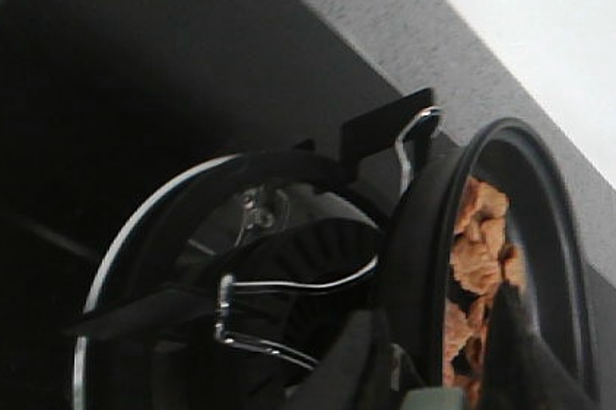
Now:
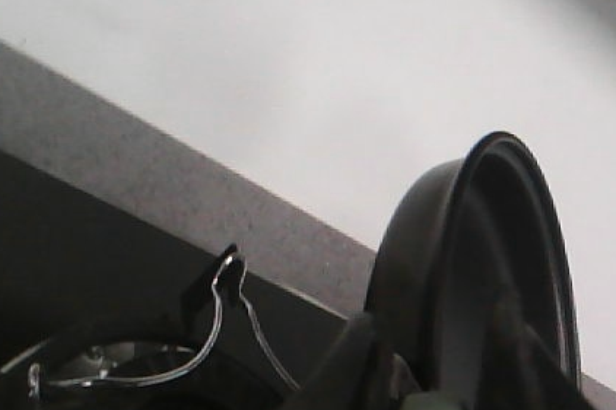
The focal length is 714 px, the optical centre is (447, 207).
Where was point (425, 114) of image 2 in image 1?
out of view
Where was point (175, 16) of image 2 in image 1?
out of view
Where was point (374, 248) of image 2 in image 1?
[516, 73]
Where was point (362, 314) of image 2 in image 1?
on the gripper
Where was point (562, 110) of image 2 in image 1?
out of view
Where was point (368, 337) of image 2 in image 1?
on the gripper
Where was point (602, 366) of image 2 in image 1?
out of view
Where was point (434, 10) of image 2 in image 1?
out of view
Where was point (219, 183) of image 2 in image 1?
out of view
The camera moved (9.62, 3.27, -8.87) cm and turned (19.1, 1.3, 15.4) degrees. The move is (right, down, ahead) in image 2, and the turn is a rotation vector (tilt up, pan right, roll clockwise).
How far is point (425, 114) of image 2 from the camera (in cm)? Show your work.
Match in image 1: out of view, so can't triangulate
Depth ≈ 52.9 cm
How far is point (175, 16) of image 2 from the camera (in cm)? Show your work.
Match in image 1: out of view, so can't triangulate
Depth ≈ 46.3 cm
